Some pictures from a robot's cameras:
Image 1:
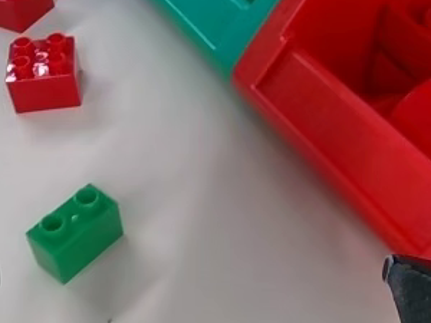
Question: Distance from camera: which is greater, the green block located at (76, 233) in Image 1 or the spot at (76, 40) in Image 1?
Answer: The more distant is the spot at (76, 40) in Image 1.

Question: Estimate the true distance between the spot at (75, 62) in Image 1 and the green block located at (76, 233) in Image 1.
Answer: The distance is about 0.110 m.

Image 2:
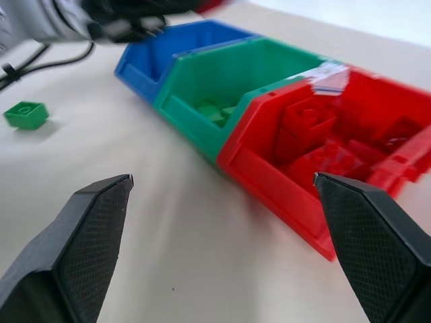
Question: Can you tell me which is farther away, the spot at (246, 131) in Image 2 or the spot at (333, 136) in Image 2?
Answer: The spot at (333, 136) in Image 2.

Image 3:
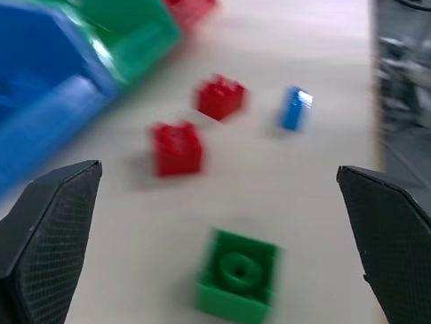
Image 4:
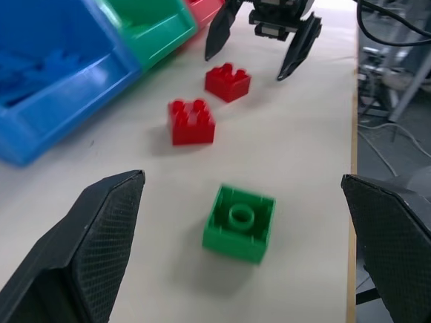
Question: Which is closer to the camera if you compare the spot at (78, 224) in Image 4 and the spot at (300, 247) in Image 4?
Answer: the spot at (78, 224) in Image 4

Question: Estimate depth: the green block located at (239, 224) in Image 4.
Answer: Roughly 0.151 m from the viewpoint.

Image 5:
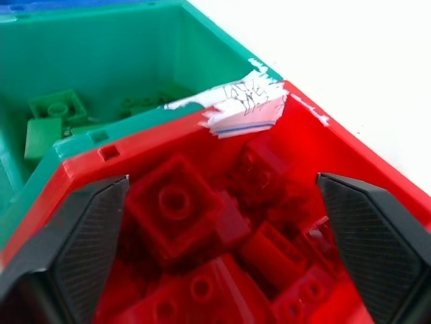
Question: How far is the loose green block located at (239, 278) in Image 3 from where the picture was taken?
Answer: Roughly 0.152 m from the viewpoint.

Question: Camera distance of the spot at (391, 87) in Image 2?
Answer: It's roughly 0.257 m from the lens.

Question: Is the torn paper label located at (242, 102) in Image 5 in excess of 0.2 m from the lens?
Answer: No

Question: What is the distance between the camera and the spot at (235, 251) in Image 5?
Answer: 0.152 m.

